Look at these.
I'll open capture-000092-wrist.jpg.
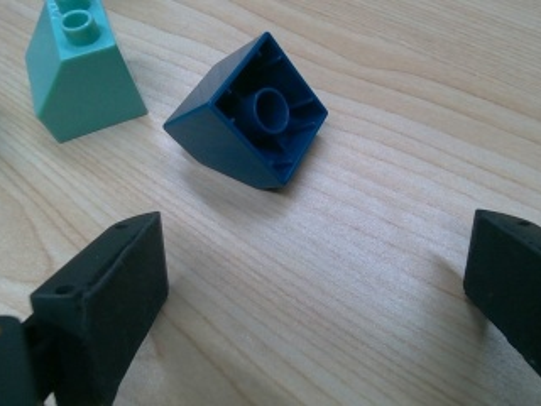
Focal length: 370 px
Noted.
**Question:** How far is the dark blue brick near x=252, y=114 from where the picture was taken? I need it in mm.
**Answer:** 100 mm

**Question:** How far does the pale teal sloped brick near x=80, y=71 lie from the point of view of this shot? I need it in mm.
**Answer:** 111 mm

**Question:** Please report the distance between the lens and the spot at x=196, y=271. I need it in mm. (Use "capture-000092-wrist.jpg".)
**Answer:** 103 mm

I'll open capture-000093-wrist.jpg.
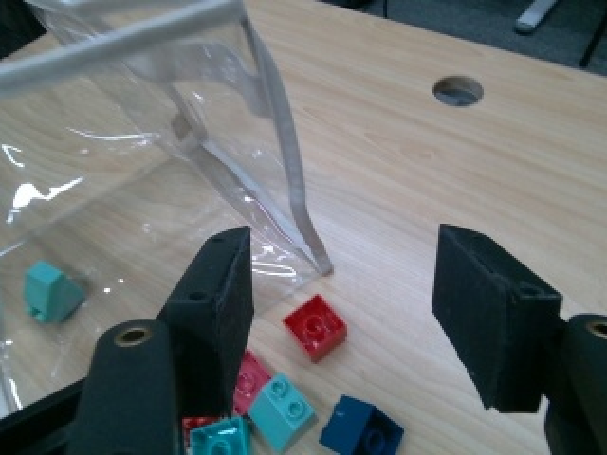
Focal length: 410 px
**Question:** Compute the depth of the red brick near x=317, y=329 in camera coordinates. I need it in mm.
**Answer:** 280 mm

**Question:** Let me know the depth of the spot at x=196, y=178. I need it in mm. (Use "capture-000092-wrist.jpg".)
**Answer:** 118 mm

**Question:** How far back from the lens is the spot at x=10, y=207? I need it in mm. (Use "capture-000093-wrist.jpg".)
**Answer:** 399 mm

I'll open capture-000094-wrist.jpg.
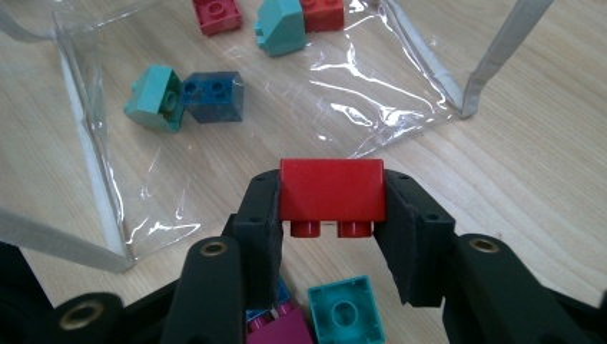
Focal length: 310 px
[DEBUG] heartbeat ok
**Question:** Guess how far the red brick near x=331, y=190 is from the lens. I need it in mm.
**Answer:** 95 mm

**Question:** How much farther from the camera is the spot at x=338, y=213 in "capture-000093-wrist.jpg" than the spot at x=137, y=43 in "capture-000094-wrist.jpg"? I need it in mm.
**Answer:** 104 mm

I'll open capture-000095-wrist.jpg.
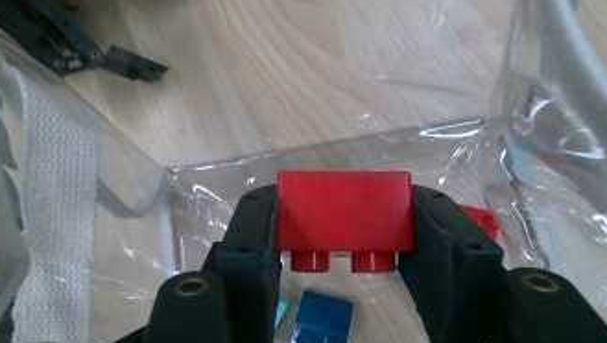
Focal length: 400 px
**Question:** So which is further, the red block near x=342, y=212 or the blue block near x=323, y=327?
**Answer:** the blue block

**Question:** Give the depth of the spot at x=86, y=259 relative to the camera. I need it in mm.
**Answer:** 158 mm

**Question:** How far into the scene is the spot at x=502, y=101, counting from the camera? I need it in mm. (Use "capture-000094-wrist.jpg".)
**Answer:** 209 mm

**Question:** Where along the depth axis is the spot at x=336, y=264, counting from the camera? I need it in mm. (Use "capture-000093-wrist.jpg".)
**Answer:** 320 mm

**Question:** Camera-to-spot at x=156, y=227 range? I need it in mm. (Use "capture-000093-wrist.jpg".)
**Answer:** 362 mm

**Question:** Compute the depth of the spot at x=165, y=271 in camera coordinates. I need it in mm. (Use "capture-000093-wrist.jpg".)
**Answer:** 336 mm

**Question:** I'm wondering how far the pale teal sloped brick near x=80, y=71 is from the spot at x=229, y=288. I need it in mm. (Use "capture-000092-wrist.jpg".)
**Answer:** 78 mm

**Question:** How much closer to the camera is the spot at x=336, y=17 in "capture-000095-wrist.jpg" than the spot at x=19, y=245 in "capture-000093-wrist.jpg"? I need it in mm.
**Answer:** 70 mm

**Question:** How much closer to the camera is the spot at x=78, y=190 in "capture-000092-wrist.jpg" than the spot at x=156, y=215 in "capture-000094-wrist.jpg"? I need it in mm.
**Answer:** 80 mm

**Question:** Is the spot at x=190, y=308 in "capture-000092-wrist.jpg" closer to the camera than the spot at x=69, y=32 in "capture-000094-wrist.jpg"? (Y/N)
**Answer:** Y

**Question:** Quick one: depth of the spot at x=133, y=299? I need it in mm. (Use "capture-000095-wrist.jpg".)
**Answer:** 269 mm

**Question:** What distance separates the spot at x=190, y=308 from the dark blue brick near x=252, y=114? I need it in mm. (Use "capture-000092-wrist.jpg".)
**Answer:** 55 mm

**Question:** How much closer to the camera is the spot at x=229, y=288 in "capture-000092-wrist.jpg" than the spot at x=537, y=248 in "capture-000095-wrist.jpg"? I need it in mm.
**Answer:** 150 mm

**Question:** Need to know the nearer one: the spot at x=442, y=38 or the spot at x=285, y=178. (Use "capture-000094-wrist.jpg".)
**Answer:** the spot at x=285, y=178

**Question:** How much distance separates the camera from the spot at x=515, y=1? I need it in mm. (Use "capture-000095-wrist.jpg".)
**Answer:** 291 mm

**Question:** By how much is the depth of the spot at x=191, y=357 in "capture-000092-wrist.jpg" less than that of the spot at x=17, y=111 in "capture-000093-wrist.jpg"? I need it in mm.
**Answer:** 397 mm

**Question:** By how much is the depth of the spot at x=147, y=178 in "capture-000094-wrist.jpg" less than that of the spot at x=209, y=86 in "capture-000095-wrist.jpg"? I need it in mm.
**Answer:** 93 mm

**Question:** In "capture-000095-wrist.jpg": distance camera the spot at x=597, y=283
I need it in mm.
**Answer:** 243 mm

